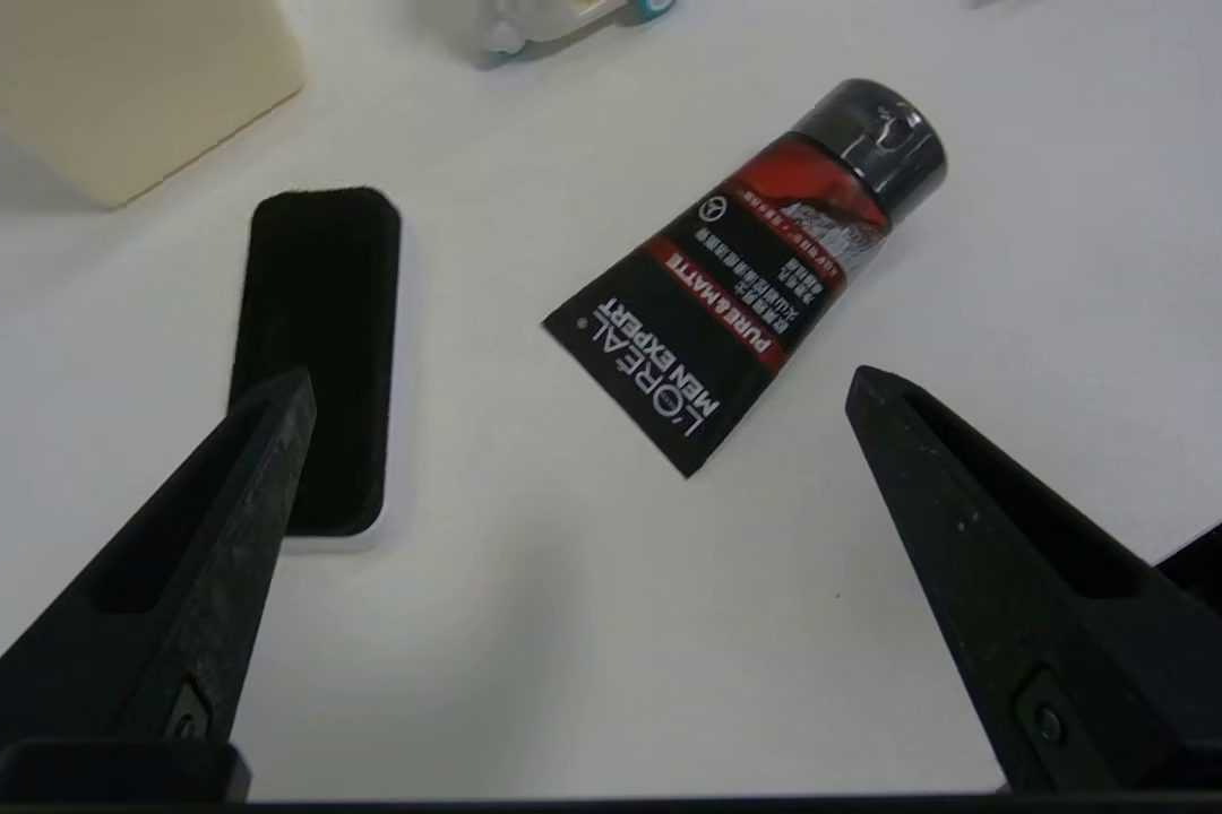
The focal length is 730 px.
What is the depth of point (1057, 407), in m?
0.237
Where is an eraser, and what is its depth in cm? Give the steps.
Pixel: (321, 351)
Edge pixels: (234, 355), (392, 365)
Size in the image = √((392 - 234)² + (365 - 355)²) = 158 px
Physical size ≈ 5.6 cm
Distance = focal length · physical size / size in the image = 730 · 5.6 / 158 = 25.9 cm
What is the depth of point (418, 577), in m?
0.251
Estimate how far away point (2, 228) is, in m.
0.323
